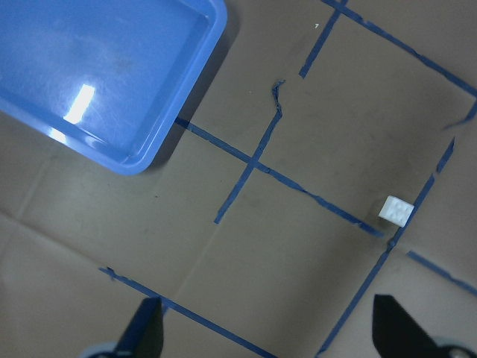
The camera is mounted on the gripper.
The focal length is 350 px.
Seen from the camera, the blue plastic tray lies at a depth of 47.0cm.
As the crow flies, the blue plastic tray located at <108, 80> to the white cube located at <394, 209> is 43.1cm.
